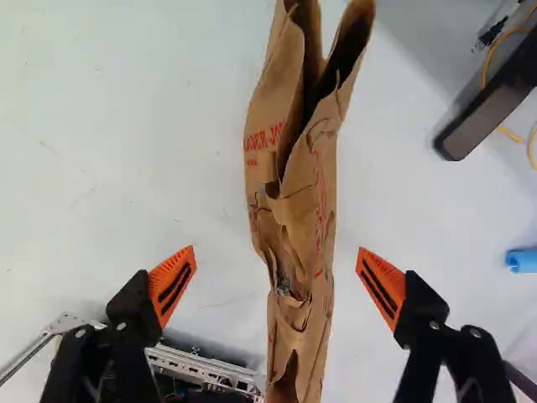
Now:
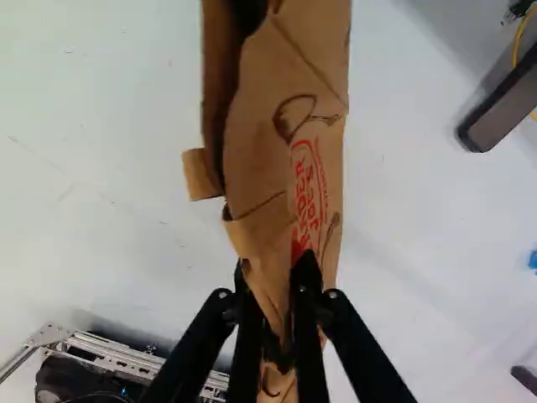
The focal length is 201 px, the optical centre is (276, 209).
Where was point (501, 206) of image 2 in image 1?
[476, 209]
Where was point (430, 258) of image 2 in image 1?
[413, 254]
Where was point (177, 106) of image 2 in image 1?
[192, 118]
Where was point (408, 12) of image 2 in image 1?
[390, 42]
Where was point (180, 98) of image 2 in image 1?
[195, 112]
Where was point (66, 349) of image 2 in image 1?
hidden
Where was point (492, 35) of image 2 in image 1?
[464, 60]
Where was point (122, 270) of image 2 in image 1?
[136, 264]
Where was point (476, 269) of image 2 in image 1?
[456, 266]
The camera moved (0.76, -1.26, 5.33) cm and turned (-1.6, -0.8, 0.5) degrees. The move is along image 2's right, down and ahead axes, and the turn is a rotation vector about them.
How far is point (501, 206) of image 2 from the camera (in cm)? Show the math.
Match in image 1: (476, 209)
Lens distortion: too large to triangulate
Estimated depth ≈ 43.0 cm
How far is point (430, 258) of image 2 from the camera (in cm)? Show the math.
Match in image 1: (413, 254)
Lens distortion: small
Without the rotation = (413, 254) rotated by (1.6, 0.8, -0.5) degrees = (417, 247)
Shift in x = 417 - 430 = -13 px
Pixels from centre = 417 - 276 = 141 px
Depth = (focal length × move right - pixels from centre × move ahead) / shift = (201 × 0.76 - 141 × 5.33) / (-13) = (152.76 - 751.53) / (-13) = -598.77 / (-13) = 46.1 cm
